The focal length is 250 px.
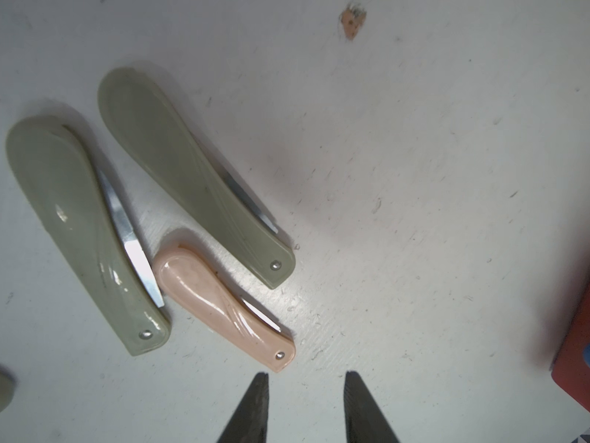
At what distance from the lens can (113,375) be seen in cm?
13.0

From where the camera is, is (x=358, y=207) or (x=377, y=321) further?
(x=377, y=321)

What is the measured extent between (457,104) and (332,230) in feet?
0.29

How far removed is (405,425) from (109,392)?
281 millimetres

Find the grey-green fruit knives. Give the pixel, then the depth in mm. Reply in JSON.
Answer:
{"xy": [83, 238], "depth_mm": 95}

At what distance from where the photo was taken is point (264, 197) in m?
0.12

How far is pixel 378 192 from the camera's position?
140 mm

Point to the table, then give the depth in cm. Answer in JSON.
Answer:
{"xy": [417, 172], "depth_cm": 14.3}

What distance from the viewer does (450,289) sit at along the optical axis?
0.629 feet

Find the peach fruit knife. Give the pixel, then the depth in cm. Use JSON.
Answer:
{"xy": [226, 307], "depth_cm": 12.7}

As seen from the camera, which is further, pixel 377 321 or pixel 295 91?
pixel 377 321

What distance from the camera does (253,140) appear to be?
4.31 inches

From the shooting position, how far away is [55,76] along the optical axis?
3.23 inches

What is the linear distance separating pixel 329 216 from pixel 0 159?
134 mm

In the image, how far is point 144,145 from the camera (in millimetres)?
91

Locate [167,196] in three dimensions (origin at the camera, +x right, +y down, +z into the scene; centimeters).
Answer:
(-5.5, -1.0, 10.6)

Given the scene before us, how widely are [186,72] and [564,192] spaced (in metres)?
0.26

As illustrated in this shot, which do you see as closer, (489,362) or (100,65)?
(100,65)

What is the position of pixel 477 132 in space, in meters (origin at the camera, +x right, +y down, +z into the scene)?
(0.103, -0.047, 0.146)

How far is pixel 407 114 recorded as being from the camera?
129mm
